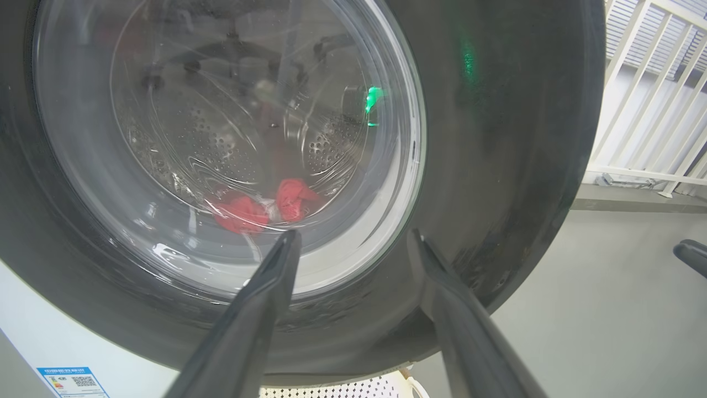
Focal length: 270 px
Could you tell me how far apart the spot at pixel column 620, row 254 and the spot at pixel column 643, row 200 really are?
76 cm
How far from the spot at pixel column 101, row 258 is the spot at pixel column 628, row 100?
211 cm
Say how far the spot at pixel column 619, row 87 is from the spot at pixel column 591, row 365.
147 cm
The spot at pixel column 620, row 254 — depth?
115 cm
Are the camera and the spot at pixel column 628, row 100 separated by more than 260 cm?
no
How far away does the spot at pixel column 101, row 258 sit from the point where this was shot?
27 cm
